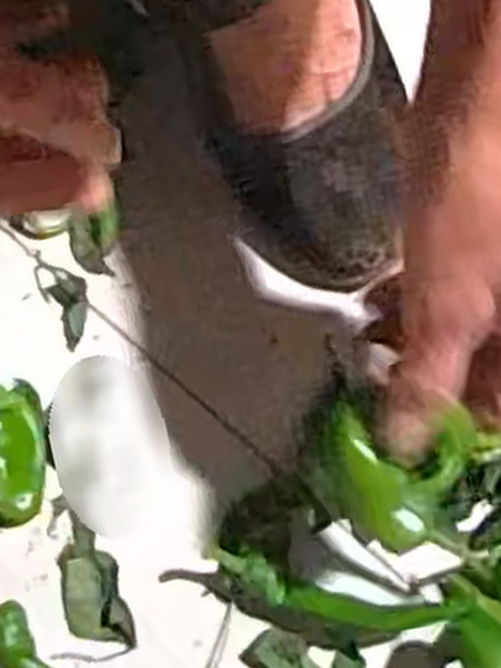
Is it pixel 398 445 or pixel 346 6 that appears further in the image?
pixel 346 6

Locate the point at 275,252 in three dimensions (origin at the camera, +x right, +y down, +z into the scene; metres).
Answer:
(0.011, -0.036, 0.504)

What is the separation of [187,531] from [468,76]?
22.9cm

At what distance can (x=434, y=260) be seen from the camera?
0.363 m

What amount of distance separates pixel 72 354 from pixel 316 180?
131 mm

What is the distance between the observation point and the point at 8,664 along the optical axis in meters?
0.450

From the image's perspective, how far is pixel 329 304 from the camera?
1.664ft

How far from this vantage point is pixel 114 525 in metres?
0.477

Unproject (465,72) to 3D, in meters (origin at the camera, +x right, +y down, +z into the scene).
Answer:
(0.065, -0.079, 0.343)

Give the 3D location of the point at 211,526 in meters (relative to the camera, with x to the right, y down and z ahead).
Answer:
(-0.017, 0.081, 0.478)

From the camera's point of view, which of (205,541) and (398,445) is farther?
(205,541)

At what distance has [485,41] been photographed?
1.096 ft

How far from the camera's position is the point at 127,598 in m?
0.470

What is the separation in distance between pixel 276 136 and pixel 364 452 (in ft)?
0.518

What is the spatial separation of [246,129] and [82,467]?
0.163 m

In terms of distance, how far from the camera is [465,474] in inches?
18.68

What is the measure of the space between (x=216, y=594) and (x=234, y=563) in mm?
23

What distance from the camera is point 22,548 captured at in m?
0.471

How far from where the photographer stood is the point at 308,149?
0.494 meters
